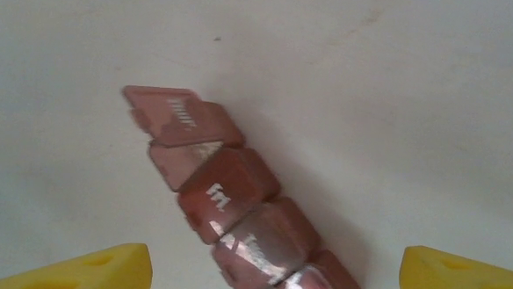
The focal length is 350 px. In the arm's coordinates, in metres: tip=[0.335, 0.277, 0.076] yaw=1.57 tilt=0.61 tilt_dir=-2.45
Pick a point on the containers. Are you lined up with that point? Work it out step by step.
Containers: at (246, 217)
Where the gripper would land, going straight down: (331, 214)
Offset right in the picture ≈ -0.029 m
Offset up in the picture ≈ 0.000 m
Picture right, in the arm's axes = (cos(yaw), sin(yaw)) = (cos(1.57), sin(1.57)) = (0.001, 1.000)
Picture up, in the arm's axes = (-sin(yaw), cos(yaw)) = (-1.000, 0.001)
Move = offset right × picture right + offset up × picture up = -0.029 × (0.001, 1.000) + 0.000 × (-1.000, 0.001) = (0.000, -0.029) m
Goal = tip + move = (0.335, 0.277) + (0.000, -0.029) = (0.335, 0.248) m
Length of the move = √(0.000² + (-0.029)²) = 0.029 m
Lined up (within 0.02 m)? 0.029 ≥ 0.02, so no
